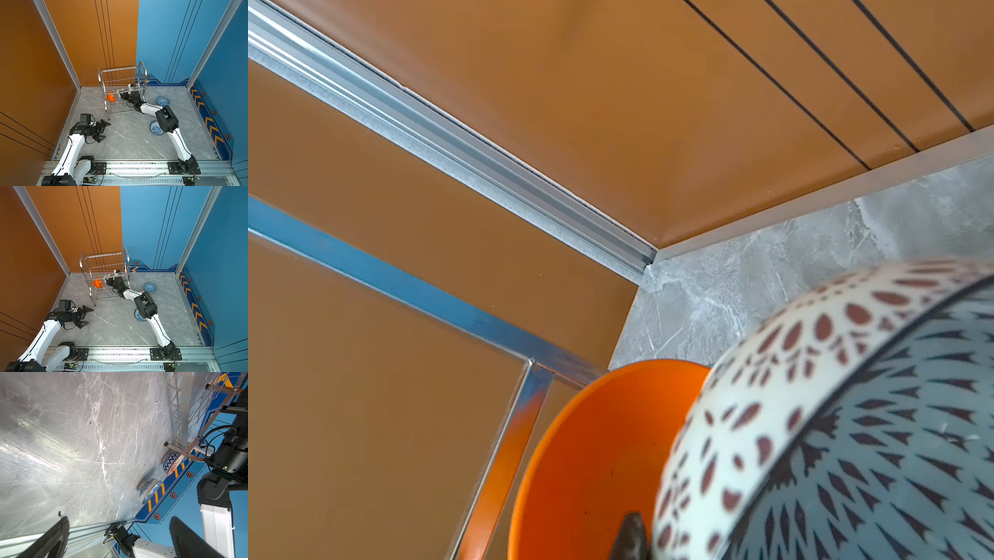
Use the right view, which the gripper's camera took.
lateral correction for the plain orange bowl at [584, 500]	0.027 m left
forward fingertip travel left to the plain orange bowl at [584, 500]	0.053 m
